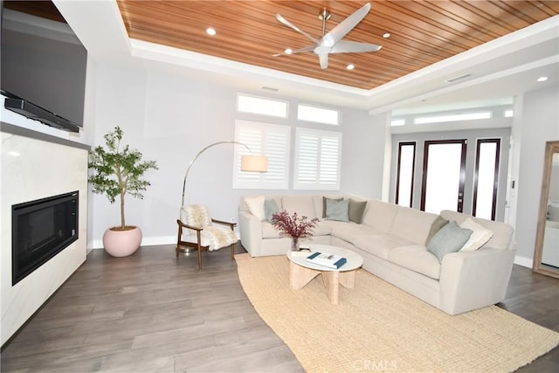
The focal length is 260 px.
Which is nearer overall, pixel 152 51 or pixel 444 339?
pixel 444 339

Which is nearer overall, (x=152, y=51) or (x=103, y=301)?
(x=103, y=301)

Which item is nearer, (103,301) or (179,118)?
(103,301)

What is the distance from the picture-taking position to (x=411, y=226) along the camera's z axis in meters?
3.98

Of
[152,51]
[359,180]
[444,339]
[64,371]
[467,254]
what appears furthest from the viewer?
[359,180]

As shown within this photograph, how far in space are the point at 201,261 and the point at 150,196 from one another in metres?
1.73

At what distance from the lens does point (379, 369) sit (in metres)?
1.93

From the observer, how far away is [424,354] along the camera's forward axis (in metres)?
2.11

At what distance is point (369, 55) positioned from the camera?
4.11 metres

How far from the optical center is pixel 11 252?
2.05m

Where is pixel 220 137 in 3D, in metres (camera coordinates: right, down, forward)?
(-1.18, -0.98, 5.23)

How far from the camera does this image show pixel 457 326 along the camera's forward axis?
2.53 m

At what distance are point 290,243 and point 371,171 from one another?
11.8ft

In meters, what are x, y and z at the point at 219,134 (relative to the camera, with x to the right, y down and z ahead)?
(-1.19, -1.05, 5.22)

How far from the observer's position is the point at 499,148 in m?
6.50

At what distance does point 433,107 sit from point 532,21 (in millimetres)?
4185

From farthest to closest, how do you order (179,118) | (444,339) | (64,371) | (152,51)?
(179,118)
(152,51)
(444,339)
(64,371)

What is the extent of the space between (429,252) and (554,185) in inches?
116

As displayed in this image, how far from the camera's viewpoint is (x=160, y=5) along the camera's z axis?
9.93ft

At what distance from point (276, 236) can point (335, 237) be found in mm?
1064

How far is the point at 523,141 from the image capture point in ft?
15.1

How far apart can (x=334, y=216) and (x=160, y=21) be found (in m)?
4.12

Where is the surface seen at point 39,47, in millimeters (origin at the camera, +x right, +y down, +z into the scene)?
(-2063, -1195, 2252)
